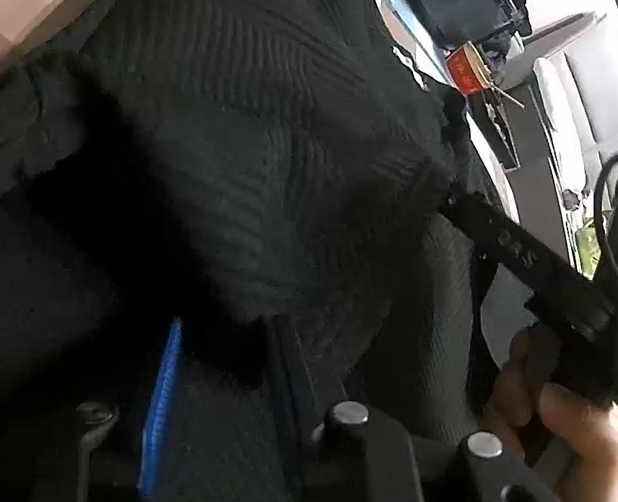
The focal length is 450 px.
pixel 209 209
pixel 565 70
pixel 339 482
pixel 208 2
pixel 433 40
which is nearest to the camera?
pixel 339 482

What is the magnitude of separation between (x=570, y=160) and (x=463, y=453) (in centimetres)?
267.1

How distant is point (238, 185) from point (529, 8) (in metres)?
2.67

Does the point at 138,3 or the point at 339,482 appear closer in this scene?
the point at 339,482

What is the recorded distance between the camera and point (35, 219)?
11.3 centimetres

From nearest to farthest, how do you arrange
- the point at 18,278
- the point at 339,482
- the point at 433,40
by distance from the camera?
the point at 339,482
the point at 18,278
the point at 433,40

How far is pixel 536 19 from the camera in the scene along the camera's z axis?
210.6cm

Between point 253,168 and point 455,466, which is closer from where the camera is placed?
point 455,466

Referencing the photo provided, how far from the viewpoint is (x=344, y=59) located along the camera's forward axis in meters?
0.24

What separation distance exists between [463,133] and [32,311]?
1.525ft

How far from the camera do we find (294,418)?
8.7 cm

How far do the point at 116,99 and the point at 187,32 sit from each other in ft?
0.21

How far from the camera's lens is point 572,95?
7.700ft

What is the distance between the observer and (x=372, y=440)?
0.08 m

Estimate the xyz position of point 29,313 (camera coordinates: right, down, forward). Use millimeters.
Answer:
(-77, 19, 107)

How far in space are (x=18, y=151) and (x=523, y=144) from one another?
8.167ft

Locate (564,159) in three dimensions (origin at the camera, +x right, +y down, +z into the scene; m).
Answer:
(1.457, -0.465, 2.172)

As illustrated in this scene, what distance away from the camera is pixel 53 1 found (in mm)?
131

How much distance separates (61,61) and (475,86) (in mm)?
1076

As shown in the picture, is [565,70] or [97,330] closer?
[97,330]

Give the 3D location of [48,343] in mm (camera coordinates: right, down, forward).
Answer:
(-73, 28, 110)

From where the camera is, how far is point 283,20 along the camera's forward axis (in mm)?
203

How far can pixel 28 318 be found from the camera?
0.11m
